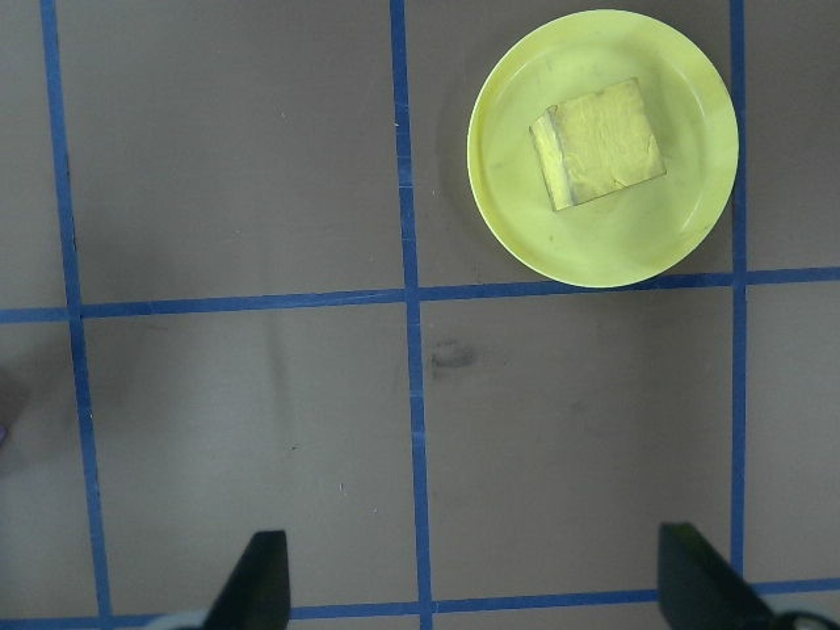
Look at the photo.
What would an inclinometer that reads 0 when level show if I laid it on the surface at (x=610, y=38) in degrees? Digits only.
30
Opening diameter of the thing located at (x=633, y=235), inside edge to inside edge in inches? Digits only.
6.9
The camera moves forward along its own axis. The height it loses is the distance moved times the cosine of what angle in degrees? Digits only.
6
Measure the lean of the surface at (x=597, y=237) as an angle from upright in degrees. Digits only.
87
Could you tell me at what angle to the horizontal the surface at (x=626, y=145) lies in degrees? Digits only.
3
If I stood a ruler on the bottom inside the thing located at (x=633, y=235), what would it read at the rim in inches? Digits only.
0.5
